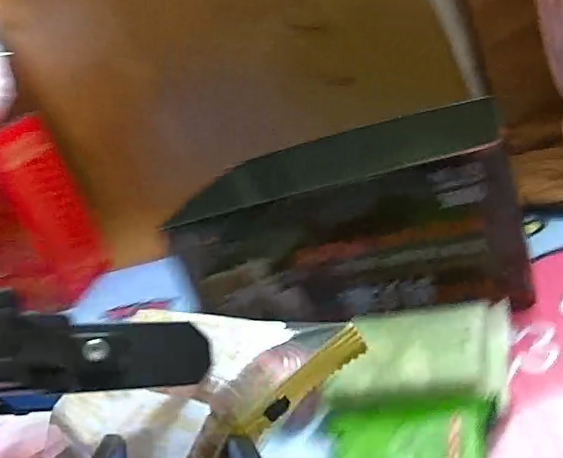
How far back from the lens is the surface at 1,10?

Looks like 51.6 cm.

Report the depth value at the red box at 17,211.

The camera is 48.8 cm from the red box at 17,211.

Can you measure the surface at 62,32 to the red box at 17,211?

I get 19.2 cm.

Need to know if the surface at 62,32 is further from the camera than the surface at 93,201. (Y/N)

N

